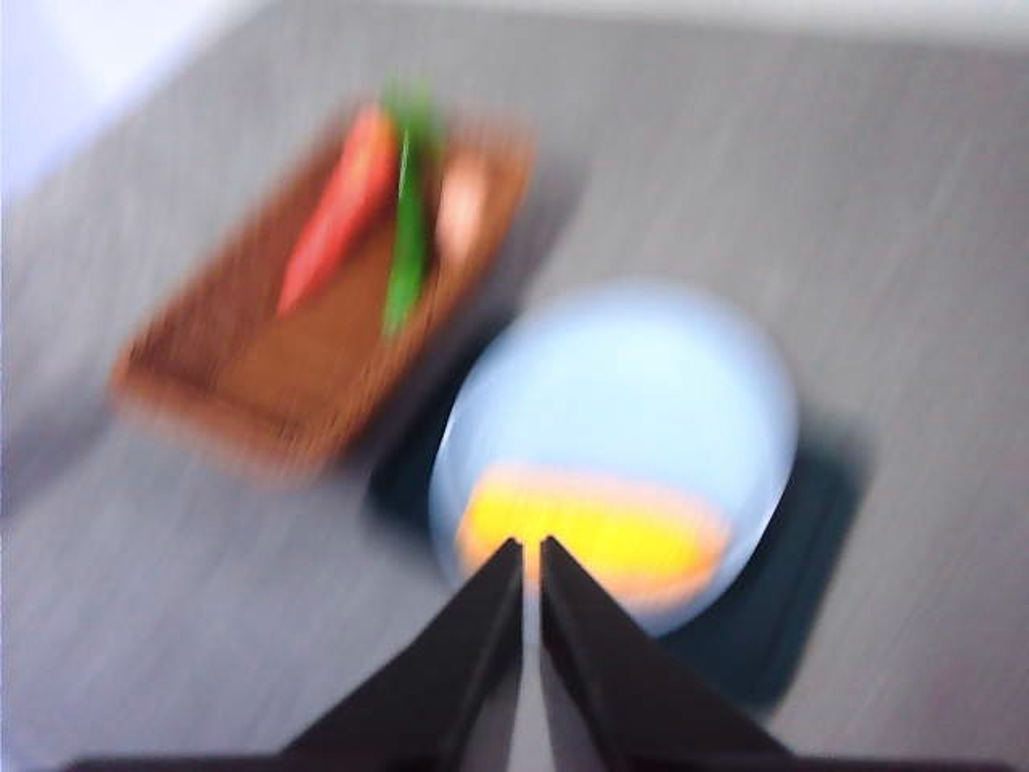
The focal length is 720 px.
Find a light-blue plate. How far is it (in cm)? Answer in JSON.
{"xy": [640, 381], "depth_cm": 47.1}
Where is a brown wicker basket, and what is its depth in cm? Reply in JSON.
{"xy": [283, 393], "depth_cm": 51.8}
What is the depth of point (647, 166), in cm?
61.8
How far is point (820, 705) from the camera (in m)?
0.342
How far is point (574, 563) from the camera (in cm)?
10.8
